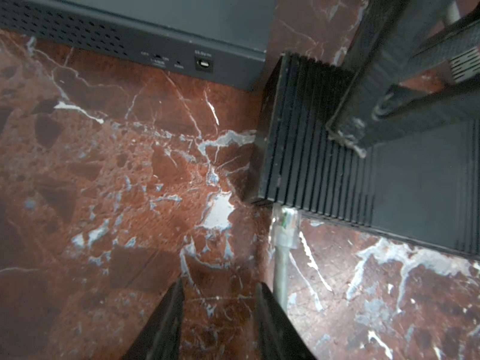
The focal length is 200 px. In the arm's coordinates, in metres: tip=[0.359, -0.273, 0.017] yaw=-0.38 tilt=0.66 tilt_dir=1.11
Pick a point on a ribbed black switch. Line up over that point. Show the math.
Ribbed black switch: pixel (369, 186)
Where the gripper would land: (216, 290)
Offset right in the image ~ 0.064 m
Offset up in the image ~ 0.045 m
Image right, in the arm's axes = (cos(yaw), sin(yaw)) = (cos(-0.38), sin(-0.38)) = (0.929, -0.371)
Image up, in the arm's axes = (-sin(yaw), cos(yaw)) = (0.371, 0.929)
Move = offset right * image right + offset up * image up = 0.064 * (0.929, -0.371) + 0.045 * (0.371, 0.929) = (0.076, 0.018) m
Target = tip + move = (0.359, -0.273) + (0.076, 0.018) = (0.435, -0.255) m
Distance to move = sqrt(0.076**2 + 0.018**2) = 0.078 m
Lined up before moving (within 0.02 m)? 0.078 >= 0.02, so no
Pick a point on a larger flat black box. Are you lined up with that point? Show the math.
Larger flat black box: pixel (150, 38)
Where the gripper would land: (216, 290)
Offset right in the image ~ -0.033 m
Offset up in the image ~ 0.112 m
Image right, in the arm's axes = (cos(yaw), sin(yaw)) = (cos(-0.38), sin(-0.38)) = (0.929, -0.371)
Image up, in the arm's axes = (-sin(yaw), cos(yaw)) = (0.371, 0.929)
Move = offset right * image right + offset up * image up = -0.033 * (0.929, -0.371) + 0.112 * (0.371, 0.929) = (0.011, 0.116) m
Target = tip + move = (0.359, -0.273) + (0.011, 0.116) = (0.370, -0.157) m
Distance to move = sqrt(0.011**2 + 0.116**2) = 0.117 m
Lined up (within 0.02 m)? 0.117 >= 0.02, so no
